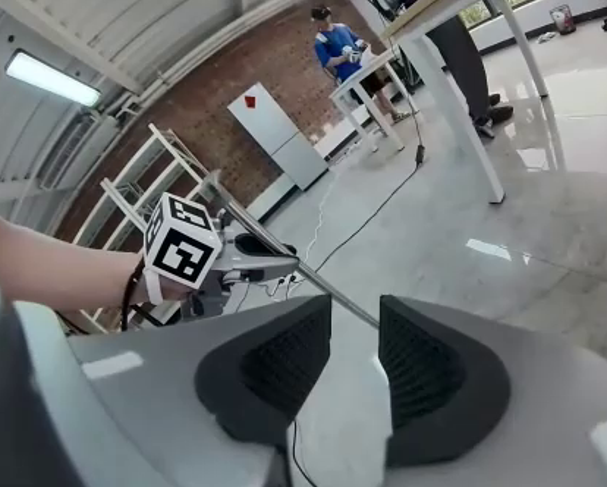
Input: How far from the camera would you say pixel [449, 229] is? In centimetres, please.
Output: About 60.9 cm
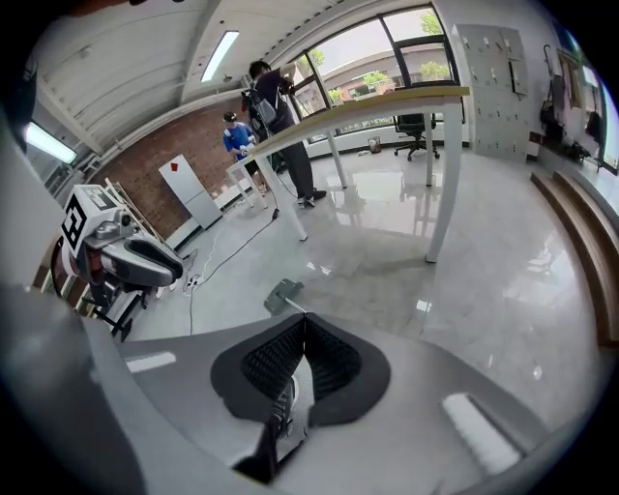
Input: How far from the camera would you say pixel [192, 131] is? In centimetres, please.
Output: About 227.9 cm
